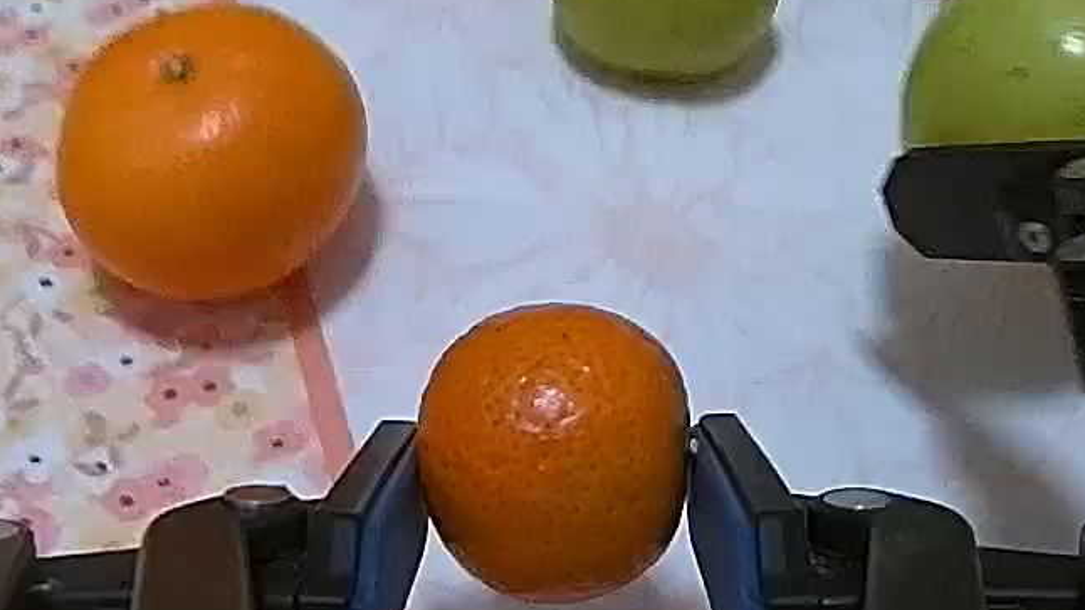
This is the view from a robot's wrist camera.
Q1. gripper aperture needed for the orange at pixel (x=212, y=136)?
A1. Something like 5.6 cm.

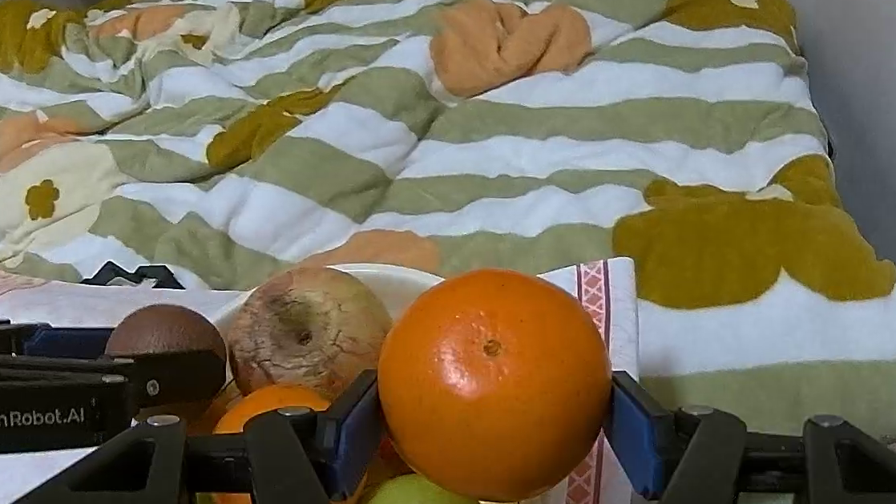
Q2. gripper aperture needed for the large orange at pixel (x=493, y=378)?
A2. Something like 4.9 cm.

